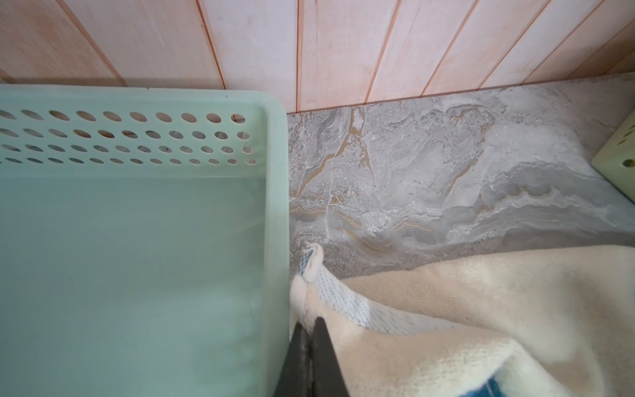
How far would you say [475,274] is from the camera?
17.9 cm

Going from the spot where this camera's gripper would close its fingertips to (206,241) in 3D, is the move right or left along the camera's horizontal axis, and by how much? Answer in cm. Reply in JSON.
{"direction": "left", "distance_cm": 8.3}

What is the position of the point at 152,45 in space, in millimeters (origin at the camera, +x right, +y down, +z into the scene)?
(-109, -102, 152)

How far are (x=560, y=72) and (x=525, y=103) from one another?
0.084m

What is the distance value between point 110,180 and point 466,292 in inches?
11.93

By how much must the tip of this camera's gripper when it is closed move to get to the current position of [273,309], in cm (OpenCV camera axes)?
(-1.5, -0.9, 0.0)

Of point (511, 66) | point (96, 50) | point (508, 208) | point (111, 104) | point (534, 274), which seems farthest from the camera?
point (511, 66)

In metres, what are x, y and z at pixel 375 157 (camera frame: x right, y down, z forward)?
(0.063, -0.042, 0.216)

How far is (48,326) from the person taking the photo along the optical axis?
15.1cm

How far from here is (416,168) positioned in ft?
0.707

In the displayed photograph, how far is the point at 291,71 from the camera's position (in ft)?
0.634

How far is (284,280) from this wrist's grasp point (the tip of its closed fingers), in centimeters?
2.3

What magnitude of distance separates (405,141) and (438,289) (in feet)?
0.432

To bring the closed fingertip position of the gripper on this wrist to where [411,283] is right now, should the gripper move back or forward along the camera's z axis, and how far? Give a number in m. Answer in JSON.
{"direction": "forward", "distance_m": 0.079}

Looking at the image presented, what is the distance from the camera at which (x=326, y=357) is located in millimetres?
70

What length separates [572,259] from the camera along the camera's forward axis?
0.182 metres

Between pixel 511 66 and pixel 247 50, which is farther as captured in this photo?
pixel 511 66

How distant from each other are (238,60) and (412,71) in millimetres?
168

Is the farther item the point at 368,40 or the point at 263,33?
the point at 368,40

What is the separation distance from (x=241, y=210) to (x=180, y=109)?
84mm

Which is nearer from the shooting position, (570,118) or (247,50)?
(247,50)

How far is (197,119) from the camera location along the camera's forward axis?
5.40 inches

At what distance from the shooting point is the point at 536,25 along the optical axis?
0.210 metres

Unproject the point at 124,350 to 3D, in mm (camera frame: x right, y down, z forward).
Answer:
(-126, 92, 149)

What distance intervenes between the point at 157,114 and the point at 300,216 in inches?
4.66

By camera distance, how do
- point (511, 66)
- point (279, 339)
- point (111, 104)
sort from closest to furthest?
point (279, 339)
point (111, 104)
point (511, 66)

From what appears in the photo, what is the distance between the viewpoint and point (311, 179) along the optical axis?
20.3 centimetres
